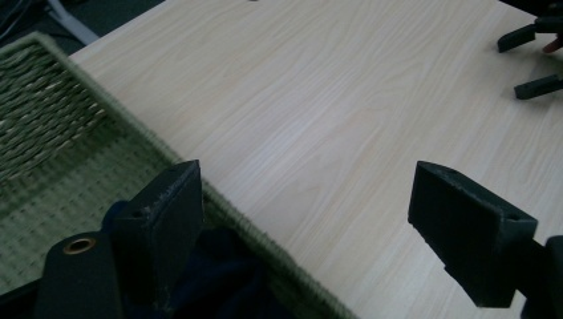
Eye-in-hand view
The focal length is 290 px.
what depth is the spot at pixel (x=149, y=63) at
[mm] 380 mm
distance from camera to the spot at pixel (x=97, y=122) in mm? 320 mm
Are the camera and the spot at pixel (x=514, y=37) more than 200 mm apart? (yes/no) yes
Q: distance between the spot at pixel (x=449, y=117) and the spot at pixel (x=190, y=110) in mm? 314 mm
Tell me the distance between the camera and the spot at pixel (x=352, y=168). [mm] 314 mm
